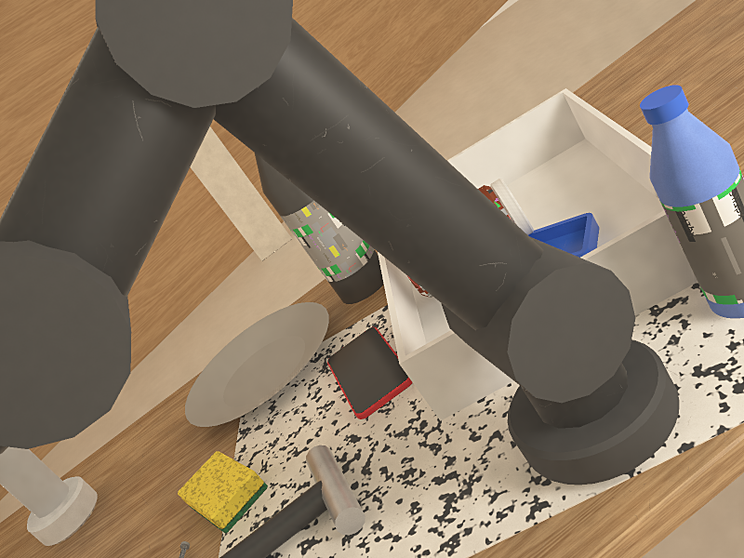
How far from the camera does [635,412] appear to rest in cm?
53.3

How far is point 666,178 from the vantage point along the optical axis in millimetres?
554

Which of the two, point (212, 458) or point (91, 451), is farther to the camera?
point (91, 451)

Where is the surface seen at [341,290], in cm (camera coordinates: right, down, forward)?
(-4.0, 1.5, 100.3)

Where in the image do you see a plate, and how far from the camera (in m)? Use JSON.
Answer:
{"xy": [257, 364], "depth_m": 1.014}

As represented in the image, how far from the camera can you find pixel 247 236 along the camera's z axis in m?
3.912

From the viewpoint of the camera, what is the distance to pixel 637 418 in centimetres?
52.8

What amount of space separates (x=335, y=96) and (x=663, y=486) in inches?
13.37

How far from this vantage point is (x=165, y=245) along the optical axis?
12.703 ft

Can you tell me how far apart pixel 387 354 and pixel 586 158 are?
368mm

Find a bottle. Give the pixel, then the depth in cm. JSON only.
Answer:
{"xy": [699, 196], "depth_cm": 54.8}

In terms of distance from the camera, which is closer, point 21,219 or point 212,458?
point 21,219

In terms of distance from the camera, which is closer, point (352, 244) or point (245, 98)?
point (245, 98)

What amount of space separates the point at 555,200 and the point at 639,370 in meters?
0.390

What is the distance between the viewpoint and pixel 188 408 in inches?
38.60

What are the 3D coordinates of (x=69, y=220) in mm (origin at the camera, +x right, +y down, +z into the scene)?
(-149, -29, 374)

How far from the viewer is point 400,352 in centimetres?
69.1

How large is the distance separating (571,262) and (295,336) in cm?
58.1

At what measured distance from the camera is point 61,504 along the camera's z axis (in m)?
0.931
